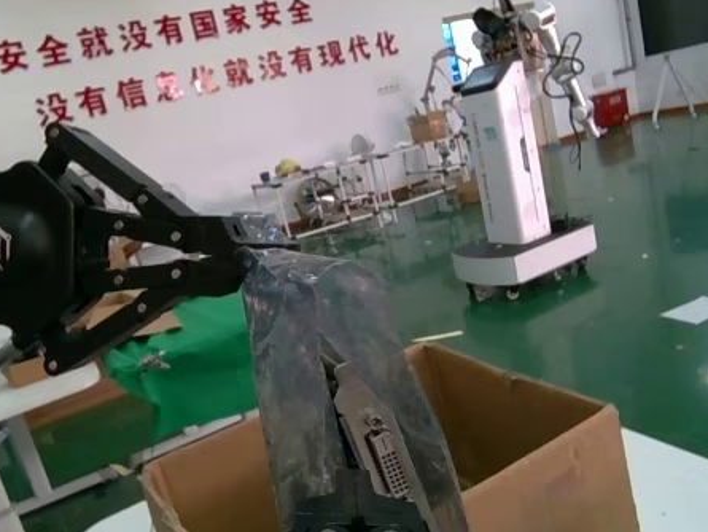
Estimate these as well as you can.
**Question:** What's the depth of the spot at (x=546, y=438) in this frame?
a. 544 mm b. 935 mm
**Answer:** a

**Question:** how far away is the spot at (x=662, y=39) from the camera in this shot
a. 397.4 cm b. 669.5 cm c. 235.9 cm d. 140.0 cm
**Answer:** b

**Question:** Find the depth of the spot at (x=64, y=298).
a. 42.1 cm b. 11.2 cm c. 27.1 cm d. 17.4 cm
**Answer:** c

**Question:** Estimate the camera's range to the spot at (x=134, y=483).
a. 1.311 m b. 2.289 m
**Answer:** b

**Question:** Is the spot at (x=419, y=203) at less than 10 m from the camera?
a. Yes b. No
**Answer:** a

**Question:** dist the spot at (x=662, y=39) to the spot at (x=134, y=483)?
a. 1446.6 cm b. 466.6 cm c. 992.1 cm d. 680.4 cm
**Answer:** d

